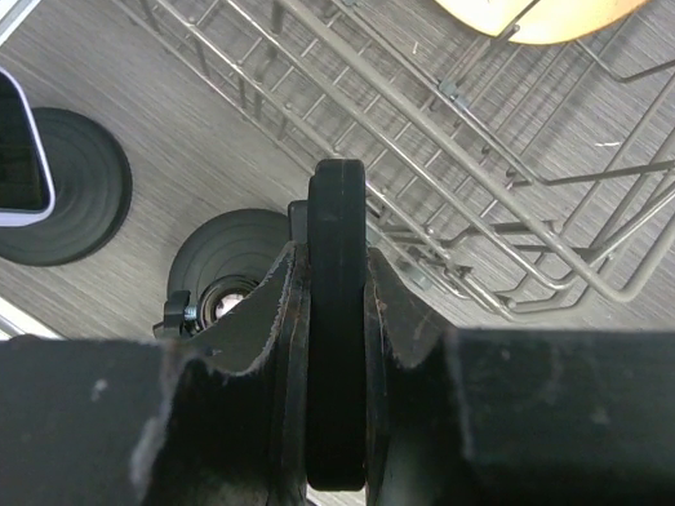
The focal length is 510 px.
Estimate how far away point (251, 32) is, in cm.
38.9
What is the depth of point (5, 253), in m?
0.340
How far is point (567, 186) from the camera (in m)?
0.424
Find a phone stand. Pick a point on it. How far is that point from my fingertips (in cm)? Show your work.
Where the fingertips would meet: pixel (334, 261), depth ≈ 14.9 cm
Phone stand: pixel (88, 160), depth ≈ 35.0 cm
Ahead = object depth − fingertip depth = 35.0 − 14.9 = 20.1 cm
Right of the fingertips ≈ -17.6 cm
Down from the fingertips ≈ -4.5 cm
Total distance = √(ahead² + right² + down²) = √(20.1² + (-17.6)² + (-4.5)²) = 27.1 cm
